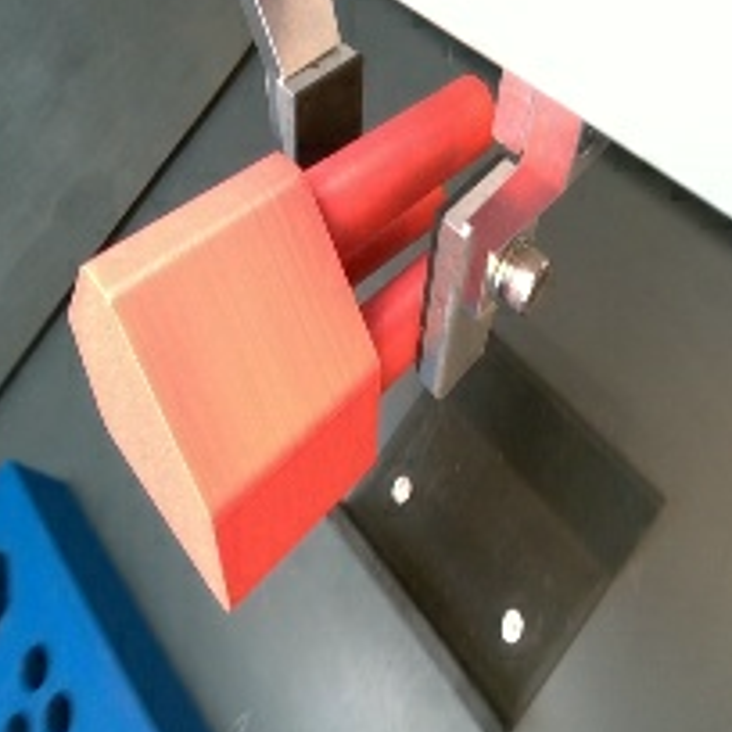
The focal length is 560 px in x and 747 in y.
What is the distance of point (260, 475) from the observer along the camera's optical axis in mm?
99

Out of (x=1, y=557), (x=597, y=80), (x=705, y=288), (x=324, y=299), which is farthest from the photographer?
(x=1, y=557)

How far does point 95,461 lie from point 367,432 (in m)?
0.314

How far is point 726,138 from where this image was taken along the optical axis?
0.064 meters

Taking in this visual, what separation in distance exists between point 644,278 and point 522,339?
0.224ft

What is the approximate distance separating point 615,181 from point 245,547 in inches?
11.80

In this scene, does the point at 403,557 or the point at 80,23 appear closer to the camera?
the point at 403,557

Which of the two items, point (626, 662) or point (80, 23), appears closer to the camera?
point (626, 662)

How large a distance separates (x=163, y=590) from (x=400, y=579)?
160 mm

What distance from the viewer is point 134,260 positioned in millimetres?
95

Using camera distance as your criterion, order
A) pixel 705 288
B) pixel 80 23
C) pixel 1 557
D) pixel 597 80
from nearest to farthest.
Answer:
pixel 597 80 → pixel 705 288 → pixel 1 557 → pixel 80 23

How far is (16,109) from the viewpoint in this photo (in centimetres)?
38.7

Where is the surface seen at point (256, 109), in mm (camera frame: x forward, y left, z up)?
(425, 82, 144)

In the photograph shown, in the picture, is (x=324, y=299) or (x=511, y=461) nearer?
(x=324, y=299)

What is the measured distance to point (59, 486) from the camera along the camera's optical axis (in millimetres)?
363

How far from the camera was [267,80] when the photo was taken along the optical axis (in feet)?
0.473

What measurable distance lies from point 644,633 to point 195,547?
23.3 cm

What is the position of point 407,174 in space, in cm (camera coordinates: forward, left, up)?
(13.5, -1.0, 3.4)

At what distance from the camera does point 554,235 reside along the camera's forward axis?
0.331 m

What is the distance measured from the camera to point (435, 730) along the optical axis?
27.2cm

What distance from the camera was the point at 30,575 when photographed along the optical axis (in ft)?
0.993

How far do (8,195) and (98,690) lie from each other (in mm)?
274

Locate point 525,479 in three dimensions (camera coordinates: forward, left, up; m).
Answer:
(0.288, -0.081, -0.044)
